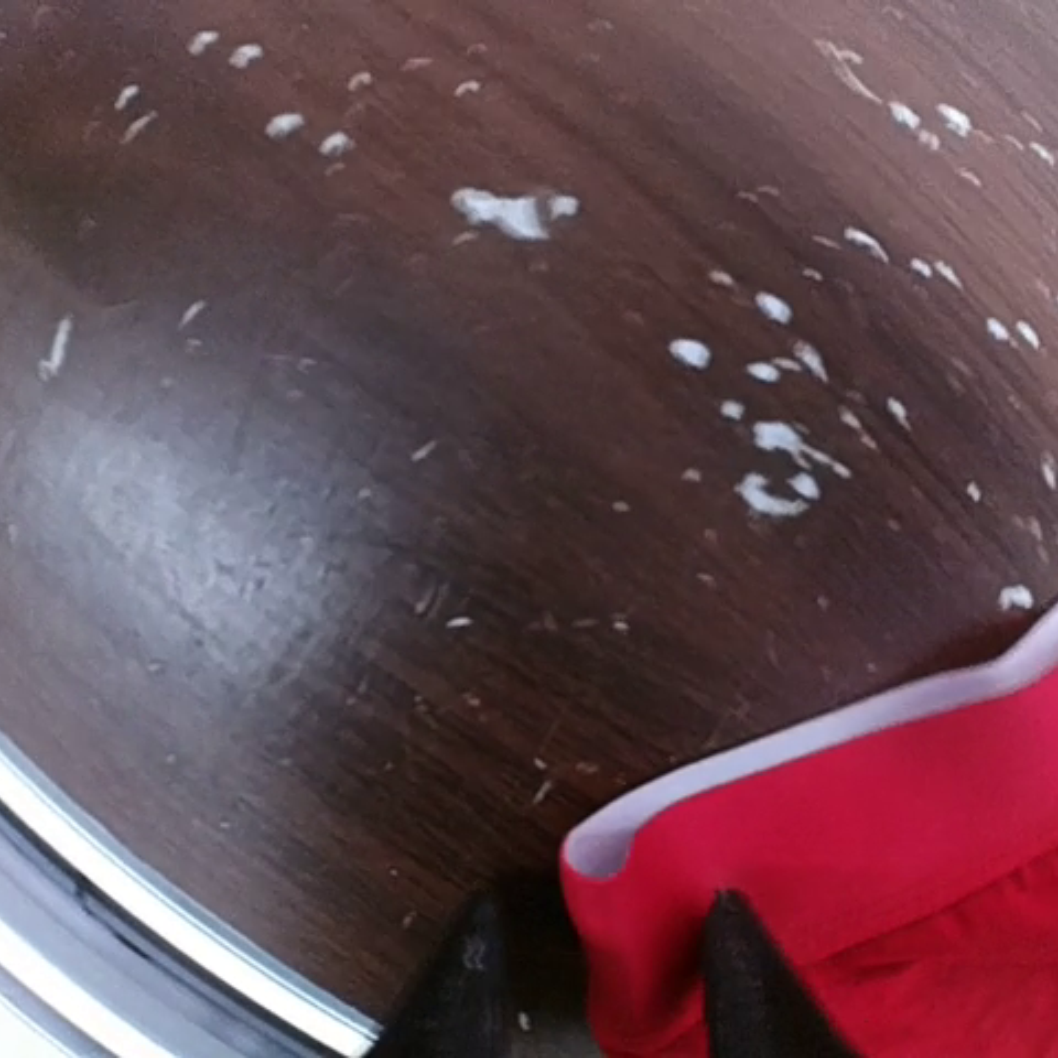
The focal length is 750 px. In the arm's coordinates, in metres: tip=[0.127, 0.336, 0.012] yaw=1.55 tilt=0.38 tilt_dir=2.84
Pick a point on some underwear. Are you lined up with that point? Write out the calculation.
Underwear: pixel (1019, 854)
Going straight down, the gripper lands at: (604, 926)
Gap right in the picture ≈ 0.065 m
Gap up in the picture ≈ 0.002 m
Picture right, in the arm's axes = (cos(yaw), sin(yaw)) = (cos(1.55), sin(1.55)) = (0.021, 1.000)
Picture up, in the arm's axes = (-sin(yaw), cos(yaw)) = (-1.000, 0.021)
Move = gap right × picture right + gap up × picture up = 0.065 × (0.021, 1.000) + 0.002 × (-1.000, 0.021) = (-0.001, 0.065) m
Goal = tip + move = (0.127, 0.336) + (-0.001, 0.065) = (0.126, 0.401) m
Length of the move = √((-0.001)² + 0.065²) = 0.065 m
Lined up (within 0.02 m)? 0.065 ≥ 0.02, so no
